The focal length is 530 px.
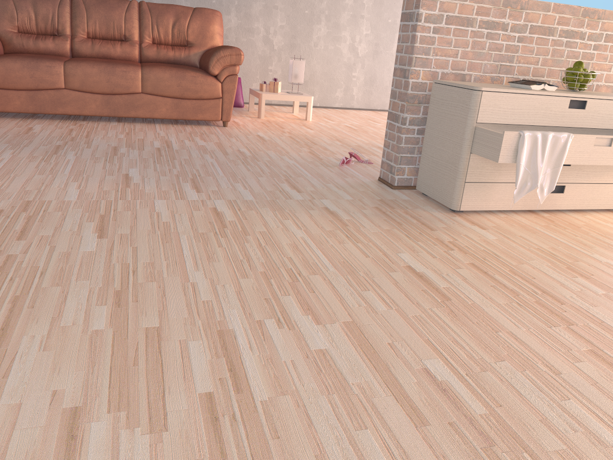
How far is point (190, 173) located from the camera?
9.66 feet

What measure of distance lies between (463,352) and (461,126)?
1440 mm

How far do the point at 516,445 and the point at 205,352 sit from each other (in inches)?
28.5

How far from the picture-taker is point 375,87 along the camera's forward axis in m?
6.61

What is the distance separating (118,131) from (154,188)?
1.57 metres

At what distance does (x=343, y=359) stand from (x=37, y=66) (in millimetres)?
3682

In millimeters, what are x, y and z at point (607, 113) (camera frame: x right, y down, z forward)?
(1527, -590, 2689)

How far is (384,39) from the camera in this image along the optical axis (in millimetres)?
6439

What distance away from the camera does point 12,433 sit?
993mm

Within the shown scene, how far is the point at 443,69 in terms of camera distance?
2.84 m

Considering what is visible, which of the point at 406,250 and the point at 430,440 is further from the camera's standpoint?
the point at 406,250

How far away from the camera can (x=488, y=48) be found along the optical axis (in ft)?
9.42

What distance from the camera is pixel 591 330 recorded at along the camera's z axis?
1.59 metres

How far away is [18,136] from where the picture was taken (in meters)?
3.45

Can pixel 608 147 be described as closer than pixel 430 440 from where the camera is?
No

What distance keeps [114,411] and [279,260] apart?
90 centimetres

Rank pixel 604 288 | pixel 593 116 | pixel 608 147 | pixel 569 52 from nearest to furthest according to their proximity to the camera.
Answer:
pixel 604 288
pixel 608 147
pixel 593 116
pixel 569 52

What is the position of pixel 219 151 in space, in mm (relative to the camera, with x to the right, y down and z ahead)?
(-579, -523, 3554)

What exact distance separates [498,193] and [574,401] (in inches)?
61.9

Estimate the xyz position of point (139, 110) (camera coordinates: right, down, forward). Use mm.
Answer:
(-1338, -958, 4259)

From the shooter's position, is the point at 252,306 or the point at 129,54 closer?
the point at 252,306

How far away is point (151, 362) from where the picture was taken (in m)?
1.25

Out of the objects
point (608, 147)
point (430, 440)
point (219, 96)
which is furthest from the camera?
point (219, 96)
